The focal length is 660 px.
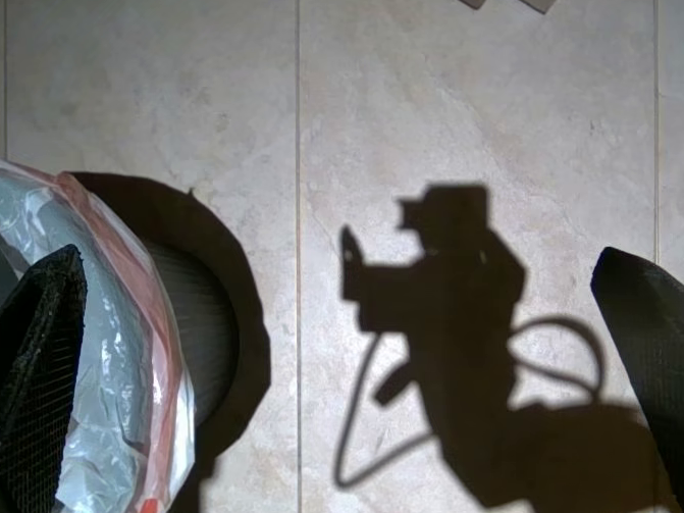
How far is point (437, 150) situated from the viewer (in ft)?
1.954

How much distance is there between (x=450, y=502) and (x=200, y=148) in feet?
1.321

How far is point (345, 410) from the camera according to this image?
599mm

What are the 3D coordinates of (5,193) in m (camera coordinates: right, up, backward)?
(-0.190, 0.036, -0.359)

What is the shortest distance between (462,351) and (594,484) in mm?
158

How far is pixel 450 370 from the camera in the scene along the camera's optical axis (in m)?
0.586

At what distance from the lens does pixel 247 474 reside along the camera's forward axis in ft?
2.004

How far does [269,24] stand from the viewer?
625mm

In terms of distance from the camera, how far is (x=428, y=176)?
0.596 metres

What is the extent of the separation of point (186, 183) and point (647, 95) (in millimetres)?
416

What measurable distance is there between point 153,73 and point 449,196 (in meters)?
0.312

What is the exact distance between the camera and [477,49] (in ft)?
1.949

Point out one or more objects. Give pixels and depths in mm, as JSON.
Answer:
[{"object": "bin", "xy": [200, 330], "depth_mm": 516}]

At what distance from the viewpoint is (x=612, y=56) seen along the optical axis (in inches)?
22.72

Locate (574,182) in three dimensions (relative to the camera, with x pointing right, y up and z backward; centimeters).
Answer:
(19.6, 6.3, -57.7)
